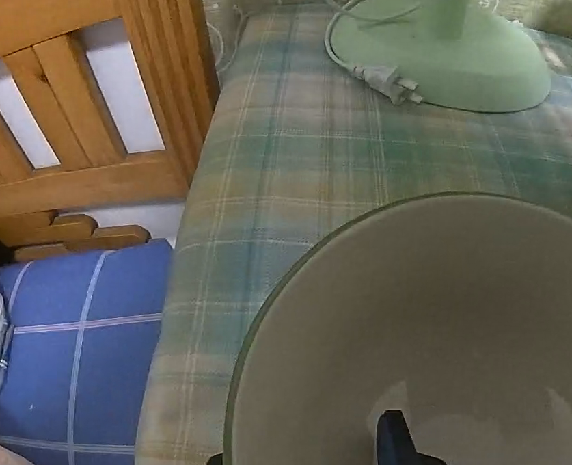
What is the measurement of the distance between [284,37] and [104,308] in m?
0.389

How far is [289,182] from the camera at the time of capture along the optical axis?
0.208 m

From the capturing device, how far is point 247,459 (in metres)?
0.069

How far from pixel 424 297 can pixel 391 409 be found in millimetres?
33

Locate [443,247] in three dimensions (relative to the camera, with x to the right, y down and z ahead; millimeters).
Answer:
(41, 3, 105)

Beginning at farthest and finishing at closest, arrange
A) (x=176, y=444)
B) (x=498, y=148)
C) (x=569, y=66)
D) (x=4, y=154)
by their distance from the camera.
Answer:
(x=4, y=154) > (x=569, y=66) > (x=498, y=148) > (x=176, y=444)

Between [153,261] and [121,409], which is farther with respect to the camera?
[153,261]

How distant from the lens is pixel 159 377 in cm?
15.3

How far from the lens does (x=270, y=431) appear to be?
77 mm

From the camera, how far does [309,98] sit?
253 millimetres

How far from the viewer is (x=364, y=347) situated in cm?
10.5

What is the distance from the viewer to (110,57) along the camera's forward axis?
40.4 centimetres

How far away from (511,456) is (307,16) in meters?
0.357

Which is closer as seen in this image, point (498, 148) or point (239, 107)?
point (498, 148)

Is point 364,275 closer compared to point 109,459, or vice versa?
point 364,275

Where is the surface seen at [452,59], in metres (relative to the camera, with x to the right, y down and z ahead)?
(0.106, -0.120, 0.250)

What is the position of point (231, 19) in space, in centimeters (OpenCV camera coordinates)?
(-5.8, -21.6, 38.3)

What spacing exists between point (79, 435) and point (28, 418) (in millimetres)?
90

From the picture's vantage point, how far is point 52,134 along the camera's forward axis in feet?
1.526

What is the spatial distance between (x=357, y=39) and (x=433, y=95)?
7.1cm

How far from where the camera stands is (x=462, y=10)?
254 mm

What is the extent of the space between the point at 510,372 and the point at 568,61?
1.098 feet

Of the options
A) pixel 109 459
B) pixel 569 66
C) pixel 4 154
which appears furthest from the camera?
pixel 4 154
